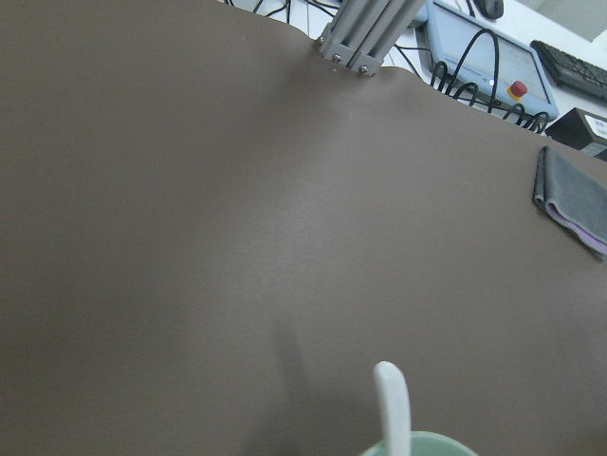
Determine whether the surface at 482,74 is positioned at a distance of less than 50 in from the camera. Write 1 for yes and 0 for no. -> 1
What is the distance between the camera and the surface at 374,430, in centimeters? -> Depth: 29.5 cm.
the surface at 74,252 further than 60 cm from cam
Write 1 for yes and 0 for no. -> 0
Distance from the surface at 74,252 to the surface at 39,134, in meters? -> Around 0.089 m.
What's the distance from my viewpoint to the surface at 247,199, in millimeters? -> Maybe 339 mm.
